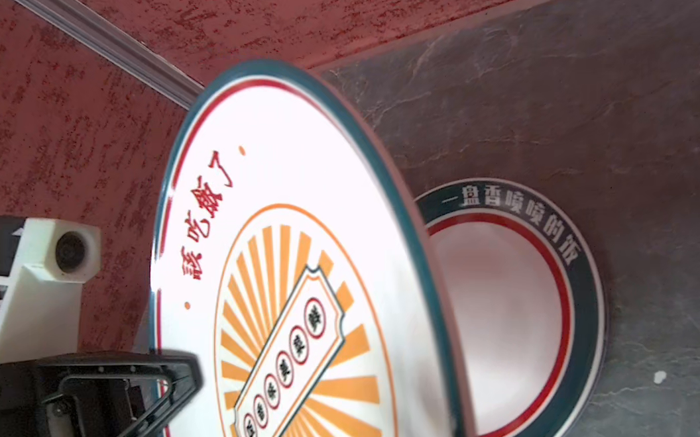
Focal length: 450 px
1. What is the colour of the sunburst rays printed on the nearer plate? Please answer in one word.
Orange
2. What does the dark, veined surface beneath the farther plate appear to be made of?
Stone or a marble-like material
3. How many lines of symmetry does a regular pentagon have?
A regular pentagon has five lines of symmetry.
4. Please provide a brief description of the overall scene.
A black gripper at the lower left appears to be holding a round plate decorated with Chinese characters and a sunburst design. A second plate with lettering on its rim lies on a veined surface behind it. A mottled backdrop and a pale device with a dark, round, lens-like part are also visible.
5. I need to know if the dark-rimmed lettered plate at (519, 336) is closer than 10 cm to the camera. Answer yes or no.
no
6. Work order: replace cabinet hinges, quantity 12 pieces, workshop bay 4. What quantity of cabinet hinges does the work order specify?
12 pieces
